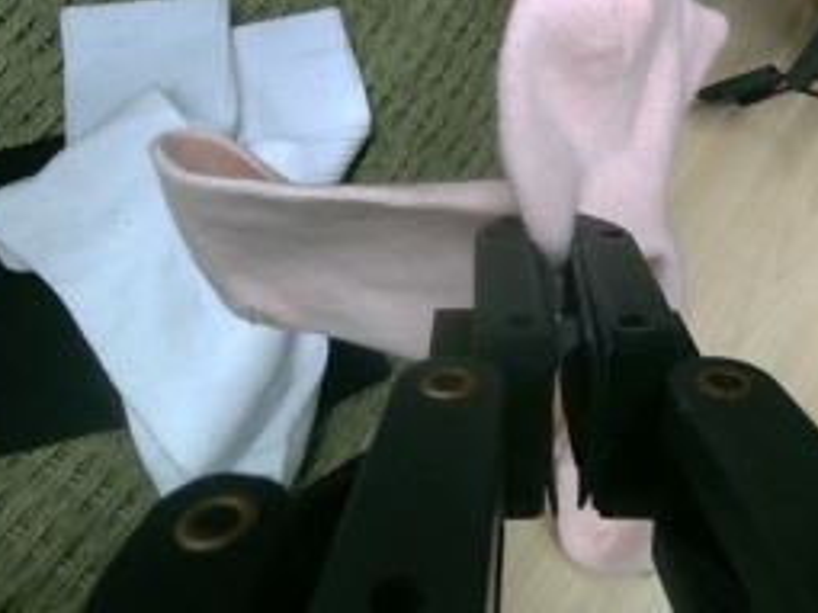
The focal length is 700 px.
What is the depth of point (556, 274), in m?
0.12
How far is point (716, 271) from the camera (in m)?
0.34
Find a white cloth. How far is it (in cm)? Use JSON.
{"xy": [213, 377], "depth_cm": 26.1}
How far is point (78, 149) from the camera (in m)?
0.27
